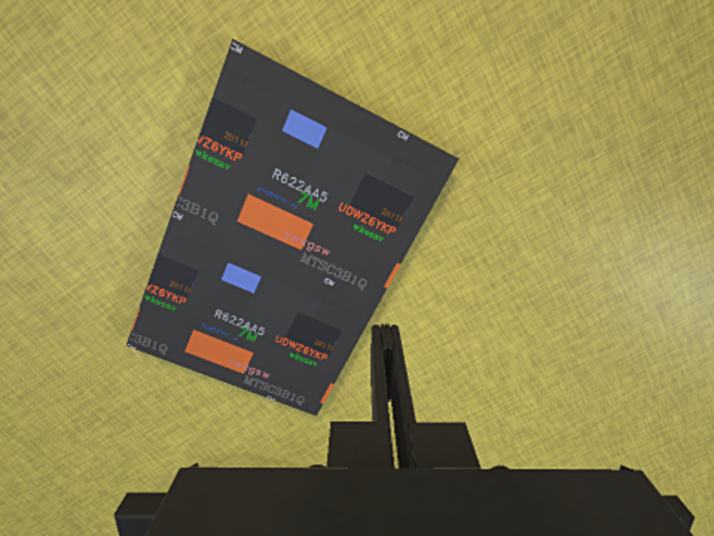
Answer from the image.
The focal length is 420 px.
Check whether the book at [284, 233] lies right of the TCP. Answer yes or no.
no

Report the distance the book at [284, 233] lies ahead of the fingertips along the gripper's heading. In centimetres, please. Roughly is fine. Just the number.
8

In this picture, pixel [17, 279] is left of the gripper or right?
left

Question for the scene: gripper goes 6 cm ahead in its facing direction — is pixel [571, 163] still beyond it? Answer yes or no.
yes

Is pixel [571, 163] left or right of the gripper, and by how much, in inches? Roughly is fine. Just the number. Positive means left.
-4

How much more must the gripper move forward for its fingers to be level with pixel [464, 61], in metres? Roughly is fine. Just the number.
0.10

